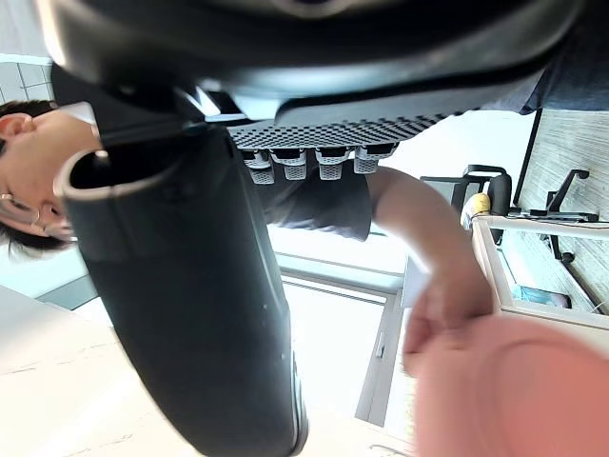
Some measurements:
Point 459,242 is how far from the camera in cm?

36.6 centimeters

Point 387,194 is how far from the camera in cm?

46.4 centimeters

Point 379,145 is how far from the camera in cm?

11.4 centimeters

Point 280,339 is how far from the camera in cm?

6.9 centimeters

